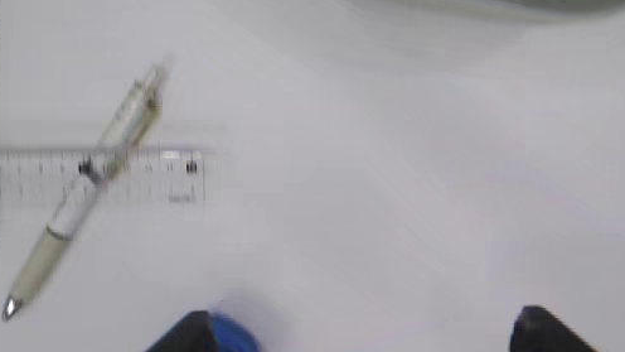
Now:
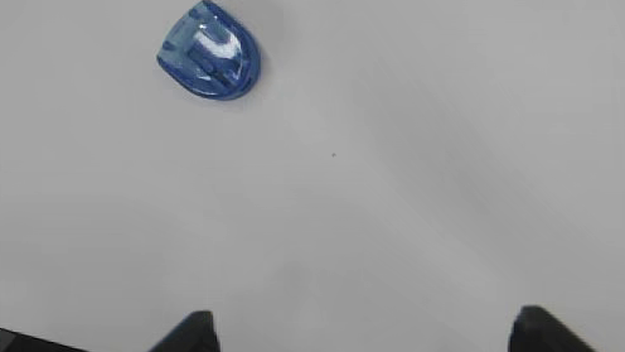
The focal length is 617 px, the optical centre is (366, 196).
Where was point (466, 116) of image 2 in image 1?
out of view
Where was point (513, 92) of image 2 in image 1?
out of view
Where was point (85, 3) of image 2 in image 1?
[94, 322]
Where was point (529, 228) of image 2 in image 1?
out of view
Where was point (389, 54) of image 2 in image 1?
[375, 345]
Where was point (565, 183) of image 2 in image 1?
out of view
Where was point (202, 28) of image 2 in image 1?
hidden
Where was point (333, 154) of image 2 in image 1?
out of view
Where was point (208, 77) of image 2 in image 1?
out of view
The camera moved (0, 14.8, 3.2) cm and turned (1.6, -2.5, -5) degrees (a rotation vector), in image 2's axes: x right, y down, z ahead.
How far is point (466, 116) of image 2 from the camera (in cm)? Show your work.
Same point in image 1: out of view, so can't triangulate
Depth by eye ≈ 27.8 cm
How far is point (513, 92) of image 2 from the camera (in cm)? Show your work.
Same point in image 1: out of view, so can't triangulate
Depth by eye ≈ 27.6 cm
